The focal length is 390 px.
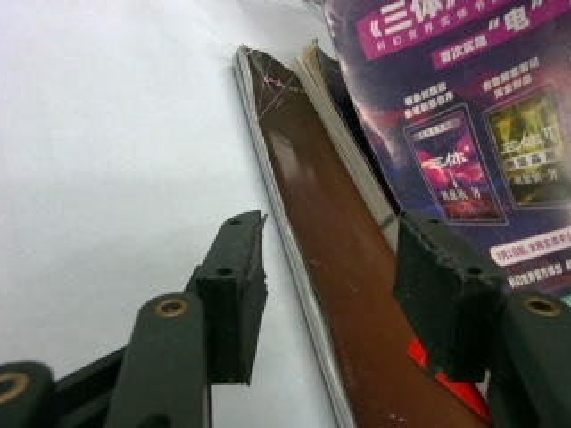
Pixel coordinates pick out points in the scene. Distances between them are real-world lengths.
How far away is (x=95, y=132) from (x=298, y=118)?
107 millimetres

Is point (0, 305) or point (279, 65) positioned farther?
point (279, 65)

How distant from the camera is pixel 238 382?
0.250 feet

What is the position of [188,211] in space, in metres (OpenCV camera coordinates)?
(-0.040, -0.001, 0.161)

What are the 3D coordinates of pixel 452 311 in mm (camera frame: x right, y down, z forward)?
(33, 19, 74)

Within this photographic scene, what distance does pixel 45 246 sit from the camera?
129 millimetres

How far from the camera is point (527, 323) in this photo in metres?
0.062

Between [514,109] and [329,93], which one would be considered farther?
[329,93]

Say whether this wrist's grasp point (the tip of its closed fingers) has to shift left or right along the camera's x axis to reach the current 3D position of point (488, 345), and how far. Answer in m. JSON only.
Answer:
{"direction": "right", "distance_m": 0.026}

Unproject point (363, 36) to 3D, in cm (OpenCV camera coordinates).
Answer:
(4.4, -10.0, 21.6)

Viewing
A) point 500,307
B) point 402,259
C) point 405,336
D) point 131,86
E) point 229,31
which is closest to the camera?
point 500,307

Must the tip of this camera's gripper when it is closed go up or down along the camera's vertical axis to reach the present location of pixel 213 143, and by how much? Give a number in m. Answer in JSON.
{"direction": "up", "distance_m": 0.042}

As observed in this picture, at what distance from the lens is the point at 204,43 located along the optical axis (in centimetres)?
24.0

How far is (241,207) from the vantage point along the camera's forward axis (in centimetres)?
17.3

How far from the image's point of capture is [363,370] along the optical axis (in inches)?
5.58

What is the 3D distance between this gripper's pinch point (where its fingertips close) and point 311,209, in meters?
0.070

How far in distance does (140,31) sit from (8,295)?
6.53 inches

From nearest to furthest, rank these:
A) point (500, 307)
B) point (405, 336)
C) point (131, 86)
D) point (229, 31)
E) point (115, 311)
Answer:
point (500, 307) → point (115, 311) → point (405, 336) → point (131, 86) → point (229, 31)

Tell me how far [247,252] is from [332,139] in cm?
15.3

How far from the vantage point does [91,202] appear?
0.478ft

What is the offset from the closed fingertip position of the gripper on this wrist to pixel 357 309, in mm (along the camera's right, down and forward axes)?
(16, 32, 45)

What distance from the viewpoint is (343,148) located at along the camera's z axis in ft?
0.712

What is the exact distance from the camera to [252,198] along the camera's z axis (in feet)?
0.588

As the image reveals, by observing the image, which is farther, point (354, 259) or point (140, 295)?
point (354, 259)

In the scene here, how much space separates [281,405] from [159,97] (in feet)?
0.497

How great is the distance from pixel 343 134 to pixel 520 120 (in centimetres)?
9.2

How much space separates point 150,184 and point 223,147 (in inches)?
1.76
